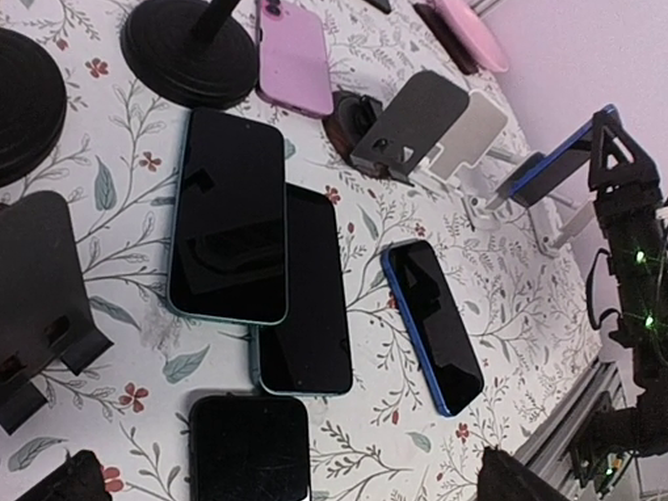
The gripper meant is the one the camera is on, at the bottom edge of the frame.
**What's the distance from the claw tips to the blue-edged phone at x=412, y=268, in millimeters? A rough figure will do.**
290

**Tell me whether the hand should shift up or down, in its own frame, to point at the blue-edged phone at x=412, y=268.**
down

